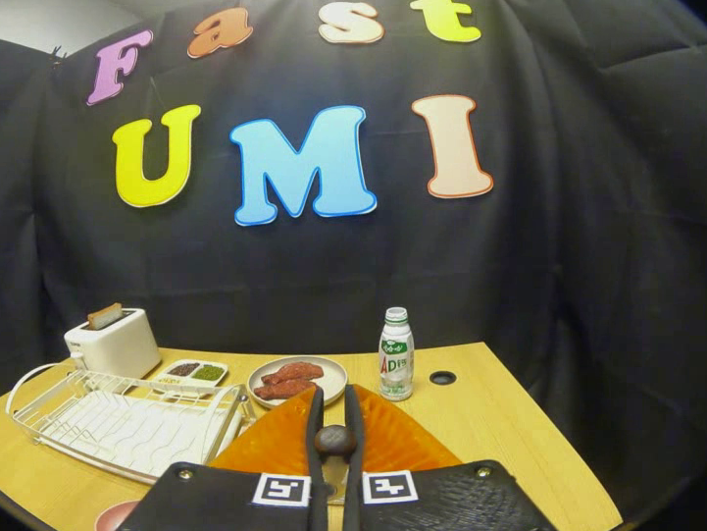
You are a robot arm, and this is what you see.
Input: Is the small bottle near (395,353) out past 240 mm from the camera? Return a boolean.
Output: true
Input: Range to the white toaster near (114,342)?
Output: 515 mm
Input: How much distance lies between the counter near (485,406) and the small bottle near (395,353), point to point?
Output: 199 mm
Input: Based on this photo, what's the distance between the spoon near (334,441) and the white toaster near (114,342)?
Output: 660 mm
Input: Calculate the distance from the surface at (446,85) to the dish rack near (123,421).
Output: 1100 mm
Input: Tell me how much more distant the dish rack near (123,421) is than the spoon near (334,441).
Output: 311 mm
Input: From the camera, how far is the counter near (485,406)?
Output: 469 mm
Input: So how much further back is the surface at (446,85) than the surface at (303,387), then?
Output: 99 mm
